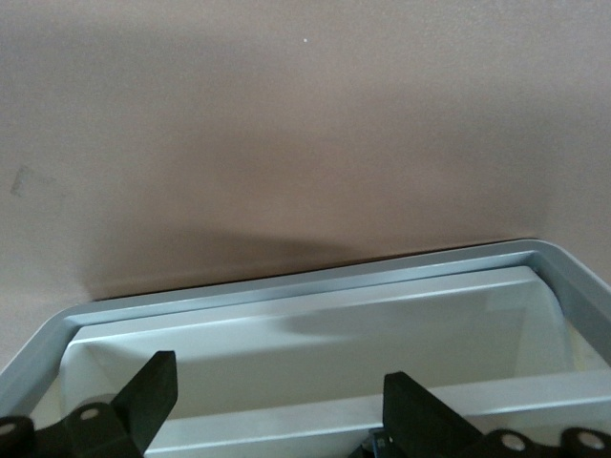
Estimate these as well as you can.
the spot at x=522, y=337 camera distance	0.20 m
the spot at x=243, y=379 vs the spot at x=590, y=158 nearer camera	the spot at x=590, y=158
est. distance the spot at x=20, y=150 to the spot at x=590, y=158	0.27 m
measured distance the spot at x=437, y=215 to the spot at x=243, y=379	0.14 m
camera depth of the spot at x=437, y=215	0.19 m
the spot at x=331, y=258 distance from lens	0.21 m
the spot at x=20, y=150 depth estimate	0.18 m
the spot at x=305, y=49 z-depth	0.15 m
